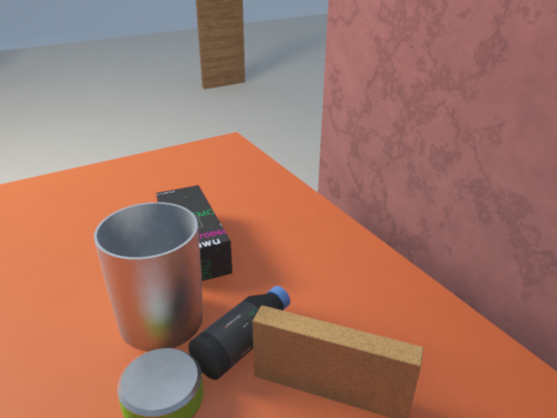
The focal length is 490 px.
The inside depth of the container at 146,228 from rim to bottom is 13.7 centimetres.
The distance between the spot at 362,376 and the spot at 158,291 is 22.9 centimetres.
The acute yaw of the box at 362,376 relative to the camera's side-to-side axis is 20 degrees.
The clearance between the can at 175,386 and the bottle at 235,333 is 0.7 centimetres.
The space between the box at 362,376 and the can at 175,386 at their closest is 5.7 centimetres.
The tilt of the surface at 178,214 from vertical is 0 degrees.
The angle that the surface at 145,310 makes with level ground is 88 degrees.
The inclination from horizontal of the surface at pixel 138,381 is 0 degrees.
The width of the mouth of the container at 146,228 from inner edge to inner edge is 10.7 centimetres.
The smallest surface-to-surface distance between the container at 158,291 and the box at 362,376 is 8.9 centimetres.
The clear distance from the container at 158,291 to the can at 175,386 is 2.4 centimetres.
